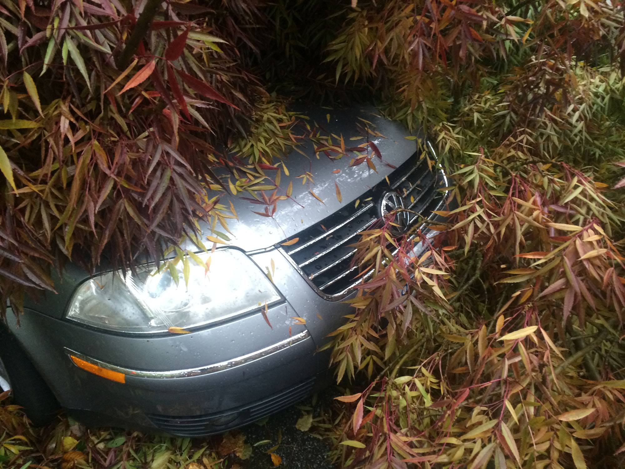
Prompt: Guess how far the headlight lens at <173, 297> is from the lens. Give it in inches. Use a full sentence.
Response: The headlight lens at <173, 297> sits 49.1 in from the camera.

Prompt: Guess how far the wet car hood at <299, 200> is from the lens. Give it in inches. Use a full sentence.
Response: The wet car hood at <299, 200> sits 56.8 in from the camera.

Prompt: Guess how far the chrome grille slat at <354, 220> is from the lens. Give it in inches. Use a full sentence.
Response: The chrome grille slat at <354, 220> sits 58.6 in from the camera.

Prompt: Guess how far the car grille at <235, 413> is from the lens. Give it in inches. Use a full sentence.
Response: The car grille at <235, 413> sits 51.5 in from the camera.

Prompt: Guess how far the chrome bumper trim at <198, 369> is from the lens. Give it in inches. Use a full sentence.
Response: The chrome bumper trim at <198, 369> sits 48.2 in from the camera.

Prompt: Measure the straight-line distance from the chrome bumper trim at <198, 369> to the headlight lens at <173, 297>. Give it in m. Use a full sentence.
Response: Going straight from the chrome bumper trim at <198, 369> to the headlight lens at <173, 297> covers 0.173 m.

